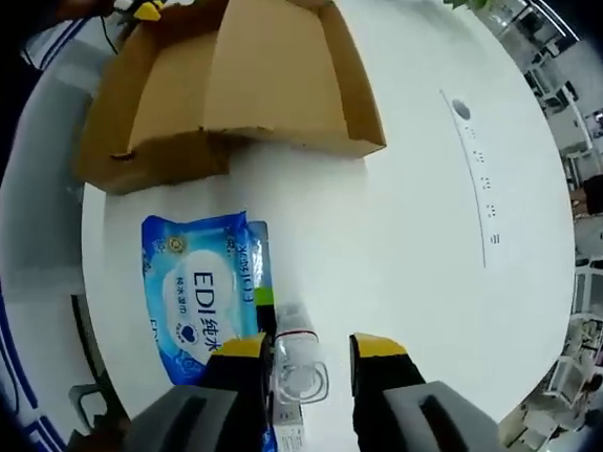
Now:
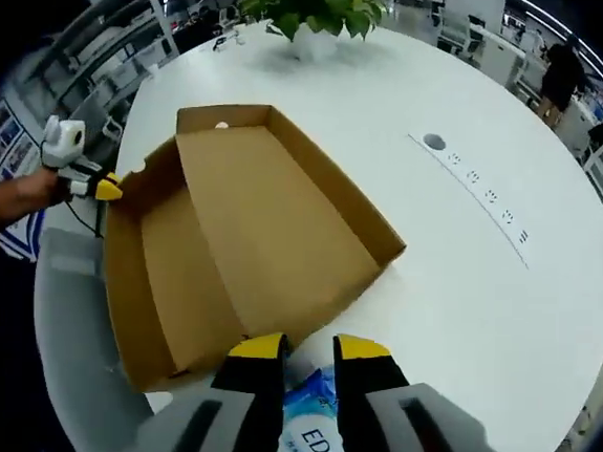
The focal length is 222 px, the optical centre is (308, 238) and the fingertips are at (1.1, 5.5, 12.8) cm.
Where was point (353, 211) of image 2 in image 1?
[352, 94]
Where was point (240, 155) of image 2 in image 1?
[282, 21]
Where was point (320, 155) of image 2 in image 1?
[349, 46]
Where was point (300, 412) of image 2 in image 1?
[203, 246]
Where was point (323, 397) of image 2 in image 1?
[233, 238]
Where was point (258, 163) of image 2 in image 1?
[294, 32]
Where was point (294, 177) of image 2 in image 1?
[319, 56]
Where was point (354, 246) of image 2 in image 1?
[337, 117]
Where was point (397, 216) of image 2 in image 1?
[392, 132]
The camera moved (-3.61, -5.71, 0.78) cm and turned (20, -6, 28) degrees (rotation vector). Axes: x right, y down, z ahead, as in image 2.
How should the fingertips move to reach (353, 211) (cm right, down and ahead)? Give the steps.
Match in image 1: (352, 94)
Lens distortion: too large to triangulate
Depth by eye ≈ 23.8 cm
Right of the camera ≈ 5.0 cm
Down from the camera ≈ -3.0 cm
Offset = (right, down, depth) − fingertips = (5.0, -3.0, 23.8) − (1.1, 5.5, 12.8) = (3.9, -8.5, 11.0) cm
If I closed now, would that point be between the fingertips? no
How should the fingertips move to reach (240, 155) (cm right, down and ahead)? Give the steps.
Match in image 1: (282, 21)
Lens distortion: too large to triangulate
Depth by eye ≈ 26.5 cm
Right of the camera ≈ -8.8 cm
Down from the camera ≈ -10.8 cm
Offset = (right, down, depth) − fingertips = (-8.8, -10.8, 26.5) − (1.1, 5.5, 12.8) = (-9.9, -16.3, 13.7) cm
If I closed now, would that point be between the fingertips? no
